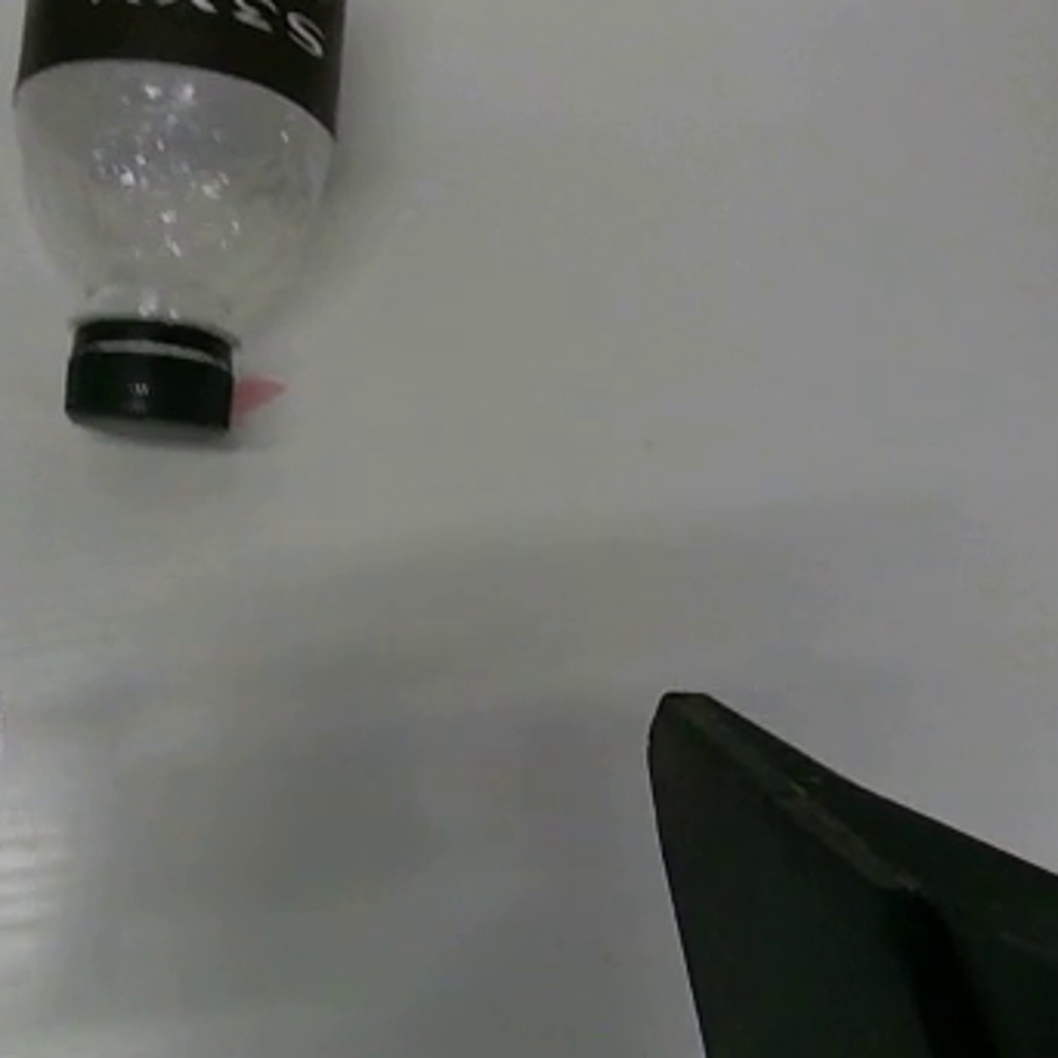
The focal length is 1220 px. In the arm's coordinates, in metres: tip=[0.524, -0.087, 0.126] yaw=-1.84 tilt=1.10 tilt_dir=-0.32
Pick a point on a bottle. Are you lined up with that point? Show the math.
Bottle: at (184, 35)
Going straight down, the gripper lands at: (286, 769)
Offset right in the picture ≈ -0.023 m
Offset up in the picture ≈ 0.120 m
Picture right, in the arm's axes = (cos(yaw), sin(yaw)) = (cos(-1.84), sin(-1.84)) = (-0.266, -0.964)
Picture up, in the arm's axes = (-sin(yaw), cos(yaw)) = (0.964, -0.266)
Move = offset right × picture right + offset up × picture up = -0.023 × (-0.266, -0.964) + 0.120 × (0.964, -0.266) = (0.122, -0.010) m
Goal = tip + move = (0.524, -0.087) + (0.122, -0.010) = (0.646, -0.097) m
Distance to move = √(0.122² + (-0.010)²) = 0.122 m
Lined up (within 0.02 m)? 0.122 ≥ 0.02, so no
